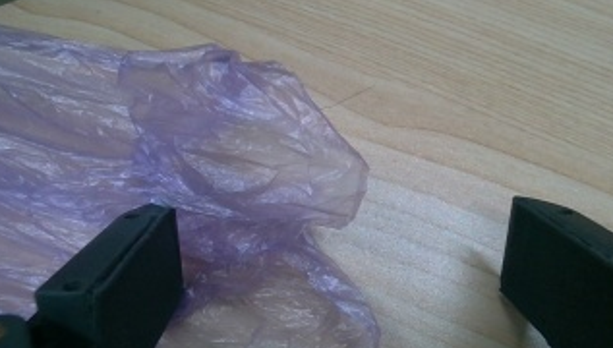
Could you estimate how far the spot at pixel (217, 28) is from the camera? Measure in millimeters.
148 millimeters

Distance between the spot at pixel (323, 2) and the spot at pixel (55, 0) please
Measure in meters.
0.099 meters

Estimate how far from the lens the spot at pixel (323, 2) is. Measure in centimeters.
15.5 centimeters

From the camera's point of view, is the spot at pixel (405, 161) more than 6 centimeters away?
yes

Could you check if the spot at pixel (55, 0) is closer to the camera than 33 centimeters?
yes

